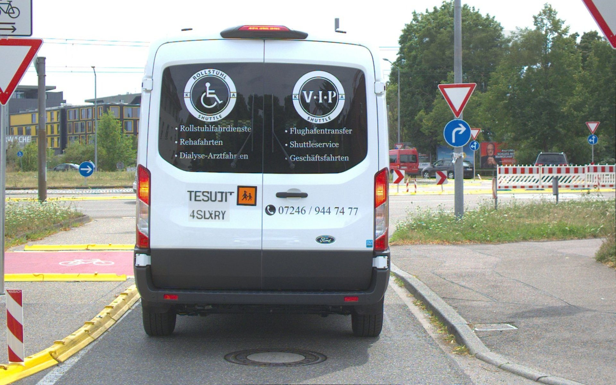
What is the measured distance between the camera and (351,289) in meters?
7.96

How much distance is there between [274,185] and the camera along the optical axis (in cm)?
796

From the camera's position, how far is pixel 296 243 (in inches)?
312

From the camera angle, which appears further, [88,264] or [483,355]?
[88,264]

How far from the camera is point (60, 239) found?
1993 centimetres

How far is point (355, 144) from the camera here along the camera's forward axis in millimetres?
8339

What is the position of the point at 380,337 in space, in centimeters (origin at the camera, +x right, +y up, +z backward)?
(60, -119, -885)

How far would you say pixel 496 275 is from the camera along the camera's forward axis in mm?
13586

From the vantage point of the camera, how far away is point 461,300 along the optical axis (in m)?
11.2

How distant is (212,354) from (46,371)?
1.29m

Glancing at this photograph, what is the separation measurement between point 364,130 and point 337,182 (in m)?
0.66

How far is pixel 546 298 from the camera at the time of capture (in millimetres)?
10994

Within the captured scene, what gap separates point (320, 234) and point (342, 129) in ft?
2.67

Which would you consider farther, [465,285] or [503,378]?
[465,285]

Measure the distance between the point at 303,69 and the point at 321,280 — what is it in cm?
154

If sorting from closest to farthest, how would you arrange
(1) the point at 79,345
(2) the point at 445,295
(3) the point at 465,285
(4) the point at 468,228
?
1. (1) the point at 79,345
2. (2) the point at 445,295
3. (3) the point at 465,285
4. (4) the point at 468,228

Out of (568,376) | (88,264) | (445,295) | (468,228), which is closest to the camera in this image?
(568,376)

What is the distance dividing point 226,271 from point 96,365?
1.16 m

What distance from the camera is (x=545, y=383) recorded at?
24.5ft

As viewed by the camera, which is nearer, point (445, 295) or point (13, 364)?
point (13, 364)

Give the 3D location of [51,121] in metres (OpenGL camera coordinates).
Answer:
(-5.92, 1.56, -25.60)

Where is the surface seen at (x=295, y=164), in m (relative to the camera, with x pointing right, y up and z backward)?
(-0.07, 0.17, -7.92)

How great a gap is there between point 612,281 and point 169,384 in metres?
6.53
